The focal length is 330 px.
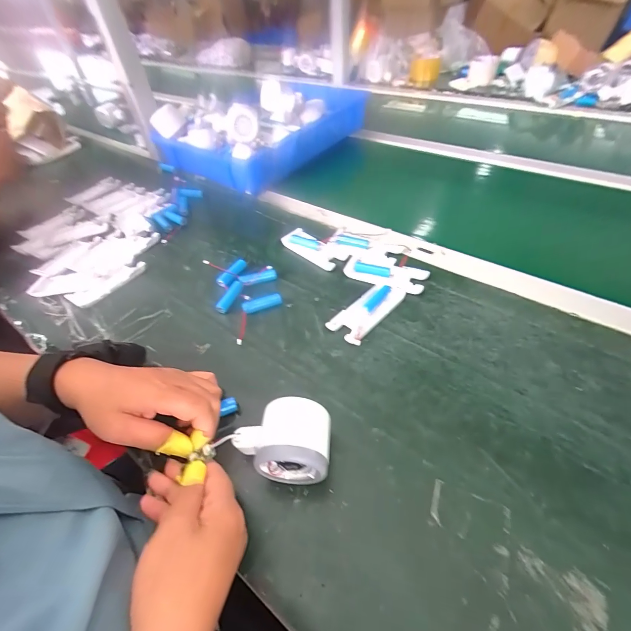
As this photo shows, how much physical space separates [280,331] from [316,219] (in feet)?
0.804

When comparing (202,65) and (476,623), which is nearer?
(476,623)

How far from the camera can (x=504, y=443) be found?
0.295 m

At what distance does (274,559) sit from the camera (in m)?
0.245

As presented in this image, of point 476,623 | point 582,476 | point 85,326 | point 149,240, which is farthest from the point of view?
point 149,240

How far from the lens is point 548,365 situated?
0.342 metres

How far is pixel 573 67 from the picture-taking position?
901 mm

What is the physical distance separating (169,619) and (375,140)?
0.829m

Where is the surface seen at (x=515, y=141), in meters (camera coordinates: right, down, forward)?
(0.536, -0.467, 0.882)

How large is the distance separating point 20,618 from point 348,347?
0.307m

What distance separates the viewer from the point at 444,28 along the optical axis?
1.021 m

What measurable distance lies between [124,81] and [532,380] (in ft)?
2.728

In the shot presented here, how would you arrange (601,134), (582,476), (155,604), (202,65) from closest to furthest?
(155,604) < (582,476) < (601,134) < (202,65)

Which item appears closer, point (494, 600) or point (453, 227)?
point (494, 600)

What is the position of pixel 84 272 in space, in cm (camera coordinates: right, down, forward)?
(-34.9, -6.5, 49.7)

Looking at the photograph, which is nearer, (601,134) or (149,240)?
(149,240)

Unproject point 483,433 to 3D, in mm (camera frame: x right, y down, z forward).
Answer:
(154, 109, 302)

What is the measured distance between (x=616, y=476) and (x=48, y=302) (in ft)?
2.232

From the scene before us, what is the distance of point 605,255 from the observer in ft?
2.255

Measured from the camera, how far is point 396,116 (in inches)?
40.48

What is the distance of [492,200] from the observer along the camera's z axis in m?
0.740

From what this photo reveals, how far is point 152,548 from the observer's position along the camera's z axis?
198 mm

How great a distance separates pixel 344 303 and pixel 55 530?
334 mm
